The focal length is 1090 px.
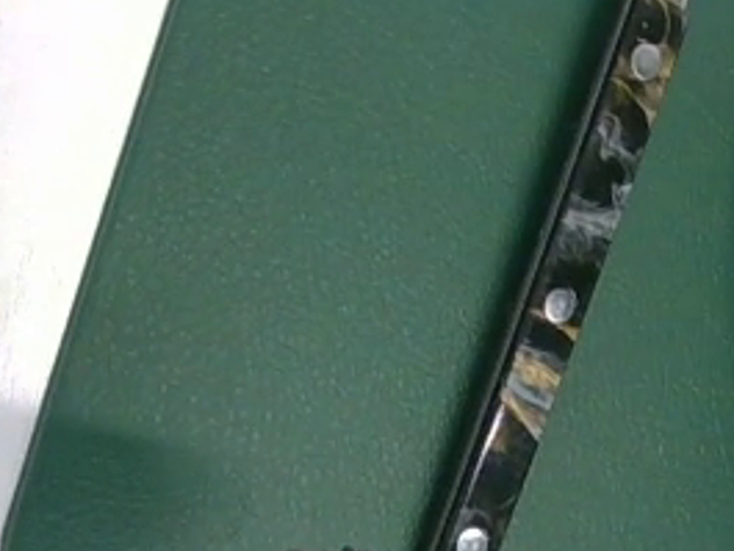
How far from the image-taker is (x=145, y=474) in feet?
0.577

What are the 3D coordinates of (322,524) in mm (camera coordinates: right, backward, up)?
(-8, -189, -44)

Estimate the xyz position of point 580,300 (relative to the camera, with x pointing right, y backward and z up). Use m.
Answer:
(0.038, -0.198, -0.005)

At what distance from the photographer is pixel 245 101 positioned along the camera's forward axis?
0.602 ft

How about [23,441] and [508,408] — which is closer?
[23,441]

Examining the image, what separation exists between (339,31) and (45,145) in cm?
5.3

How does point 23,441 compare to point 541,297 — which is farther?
point 541,297

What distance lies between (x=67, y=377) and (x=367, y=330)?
0.052 meters

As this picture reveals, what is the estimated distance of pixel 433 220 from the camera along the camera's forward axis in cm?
19.8

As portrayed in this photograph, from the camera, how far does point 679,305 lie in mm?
220

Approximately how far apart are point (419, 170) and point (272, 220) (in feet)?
0.095

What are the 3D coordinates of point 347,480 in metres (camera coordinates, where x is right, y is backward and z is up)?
(-0.004, -0.191, -0.037)

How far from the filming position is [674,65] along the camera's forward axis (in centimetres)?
21.9

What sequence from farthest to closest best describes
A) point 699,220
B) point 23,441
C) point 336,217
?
point 699,220, point 336,217, point 23,441

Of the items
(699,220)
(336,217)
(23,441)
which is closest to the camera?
(23,441)

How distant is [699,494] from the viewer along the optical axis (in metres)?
0.223

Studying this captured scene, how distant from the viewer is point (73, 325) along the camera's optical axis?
6.76 inches

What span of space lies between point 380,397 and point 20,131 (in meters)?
0.074

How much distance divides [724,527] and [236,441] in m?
0.109

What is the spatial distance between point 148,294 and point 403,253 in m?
0.046

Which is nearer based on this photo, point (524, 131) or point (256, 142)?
point (256, 142)

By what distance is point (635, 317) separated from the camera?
21.5 cm

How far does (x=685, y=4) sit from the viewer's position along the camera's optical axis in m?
0.208
